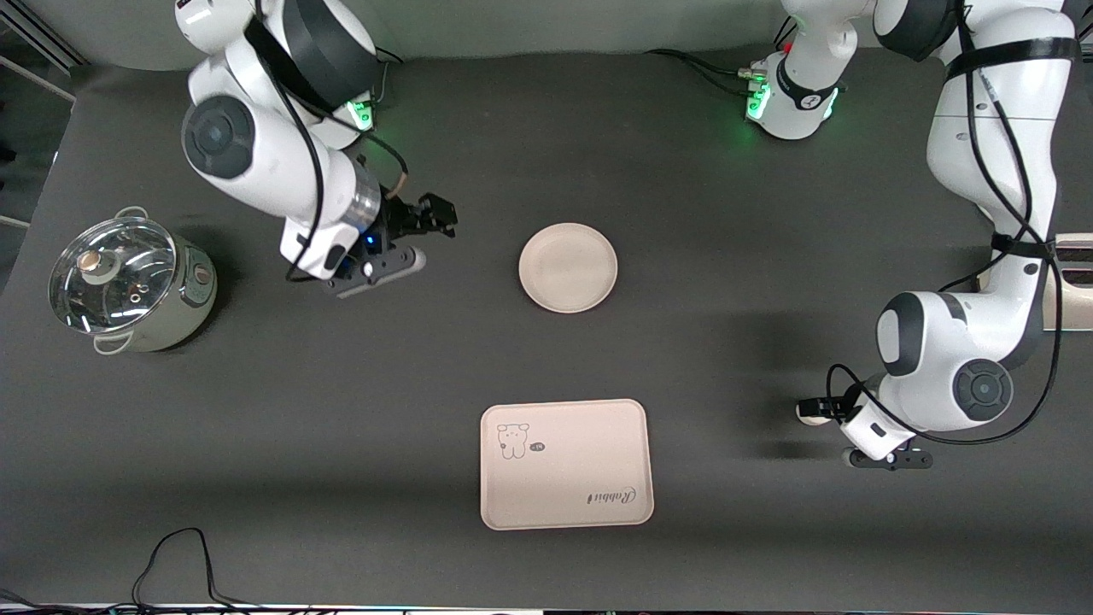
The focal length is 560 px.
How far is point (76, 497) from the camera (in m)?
1.027
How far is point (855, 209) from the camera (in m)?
1.156
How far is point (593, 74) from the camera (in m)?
1.299
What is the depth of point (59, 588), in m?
0.976
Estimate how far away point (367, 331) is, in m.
1.110
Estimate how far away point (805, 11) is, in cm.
94.2
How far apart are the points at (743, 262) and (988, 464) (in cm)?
54.3
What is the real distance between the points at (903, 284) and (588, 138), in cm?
70.7
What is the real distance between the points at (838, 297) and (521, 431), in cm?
67.1
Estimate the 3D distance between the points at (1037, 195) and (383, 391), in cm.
100.8
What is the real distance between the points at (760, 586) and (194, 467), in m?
1.028
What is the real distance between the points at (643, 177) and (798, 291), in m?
0.397
